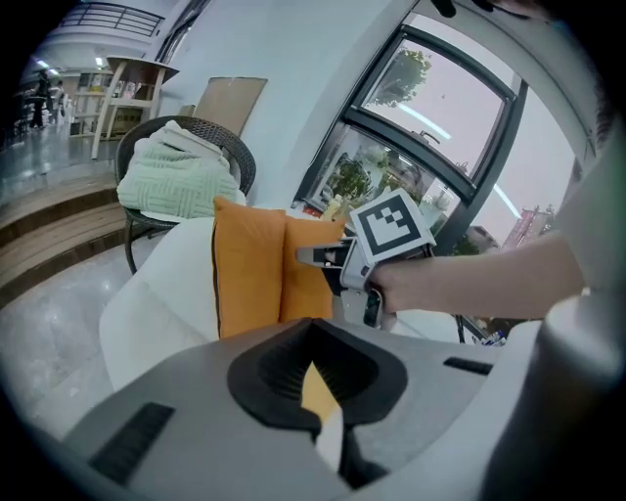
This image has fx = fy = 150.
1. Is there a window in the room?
Yes, there is a dark-framed window with greenery visible at it.
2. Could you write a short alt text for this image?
A wide-angle gripper view of a hand-held device with a black-and-white square marker beside orange cushions on a white seat.
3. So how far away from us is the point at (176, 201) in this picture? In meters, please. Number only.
0.300
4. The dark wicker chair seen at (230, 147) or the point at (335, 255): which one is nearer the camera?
point at (335, 255)
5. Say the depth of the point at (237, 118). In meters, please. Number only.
0.612
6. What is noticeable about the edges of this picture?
The view is curved by a wide-angle lens, and the corners fade to black.
